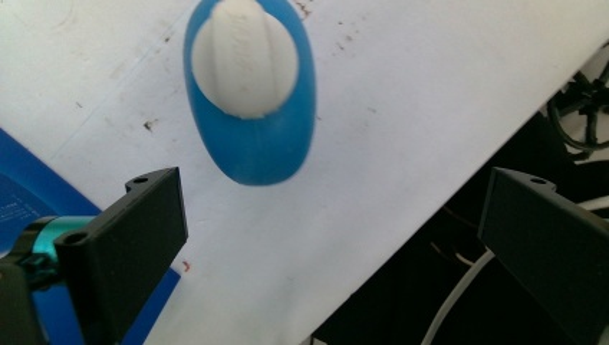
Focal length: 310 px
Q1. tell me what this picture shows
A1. a blue bottle with a white cap sits on a scuffed white surface, with two black gripper fingers at the sides and some cables off to the right.

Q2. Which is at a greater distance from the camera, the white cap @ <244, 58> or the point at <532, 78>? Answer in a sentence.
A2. That would be the point at <532, 78>.

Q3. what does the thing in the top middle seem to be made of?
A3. plastic

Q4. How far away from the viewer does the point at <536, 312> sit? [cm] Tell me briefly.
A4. Depth: 37.8cm.

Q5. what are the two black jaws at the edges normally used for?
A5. gripping and picking things up

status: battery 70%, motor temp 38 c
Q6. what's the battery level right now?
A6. the battery is at 70%.

